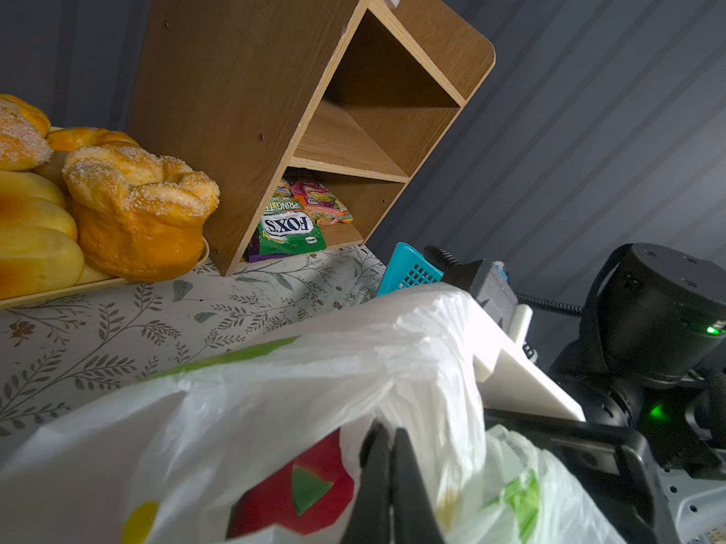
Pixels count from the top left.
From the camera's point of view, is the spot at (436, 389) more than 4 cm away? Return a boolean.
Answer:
true
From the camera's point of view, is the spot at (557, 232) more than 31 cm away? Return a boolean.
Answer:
true
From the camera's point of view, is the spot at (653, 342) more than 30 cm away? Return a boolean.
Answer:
false
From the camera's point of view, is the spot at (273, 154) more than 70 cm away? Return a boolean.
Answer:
false
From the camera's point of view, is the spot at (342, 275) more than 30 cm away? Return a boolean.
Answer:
true
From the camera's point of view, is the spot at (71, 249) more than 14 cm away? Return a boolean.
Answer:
true
